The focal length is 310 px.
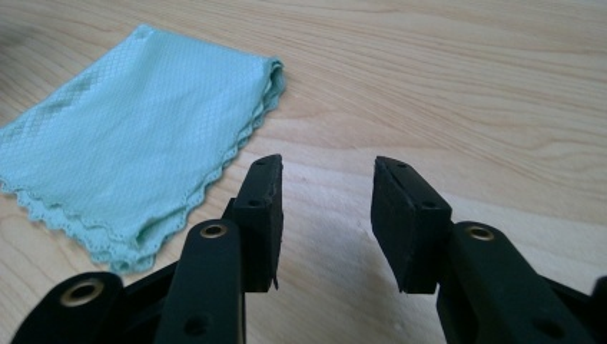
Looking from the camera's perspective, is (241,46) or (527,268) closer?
(527,268)

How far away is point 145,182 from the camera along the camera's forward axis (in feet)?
0.491

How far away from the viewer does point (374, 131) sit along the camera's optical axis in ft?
0.494

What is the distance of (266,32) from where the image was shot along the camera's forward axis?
0.206 m

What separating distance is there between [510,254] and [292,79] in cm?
14.3

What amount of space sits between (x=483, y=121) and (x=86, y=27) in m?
0.281

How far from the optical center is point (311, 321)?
0.109 m

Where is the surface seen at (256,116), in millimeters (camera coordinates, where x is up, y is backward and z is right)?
(28, -162, -24)

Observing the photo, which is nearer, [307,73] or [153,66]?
[307,73]

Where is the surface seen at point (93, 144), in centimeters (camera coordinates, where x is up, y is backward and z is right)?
(1.5, -16.9, -11.4)

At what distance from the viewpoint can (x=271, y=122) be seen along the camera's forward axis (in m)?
0.162

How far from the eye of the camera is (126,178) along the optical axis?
0.152 metres

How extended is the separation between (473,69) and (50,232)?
22.4 centimetres

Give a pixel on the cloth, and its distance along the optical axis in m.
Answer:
(135, 135), 0.168 m

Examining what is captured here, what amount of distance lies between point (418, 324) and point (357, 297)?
0.022 metres

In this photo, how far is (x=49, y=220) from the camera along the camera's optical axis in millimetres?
144

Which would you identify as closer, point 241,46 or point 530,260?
point 530,260

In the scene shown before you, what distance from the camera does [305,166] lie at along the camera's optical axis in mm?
144
